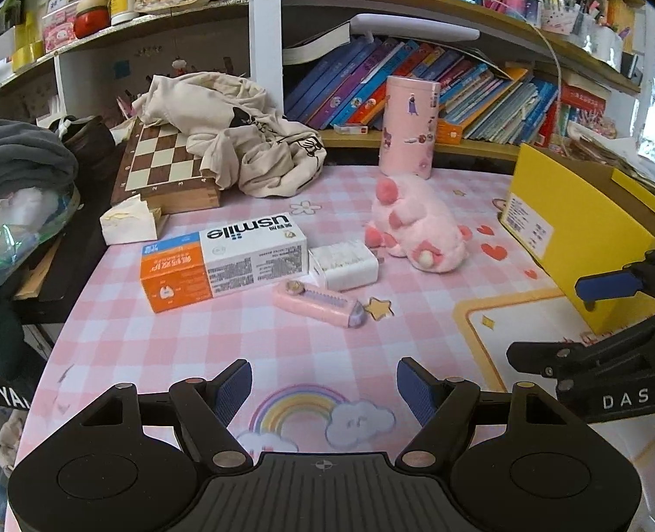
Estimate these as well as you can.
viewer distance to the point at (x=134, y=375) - 0.20 meters.
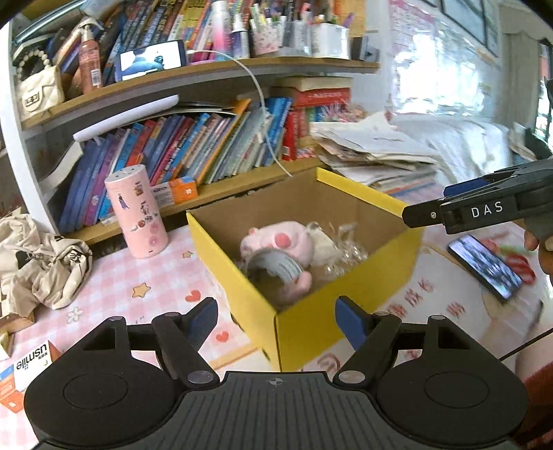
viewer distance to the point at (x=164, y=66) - 0.40 meters.
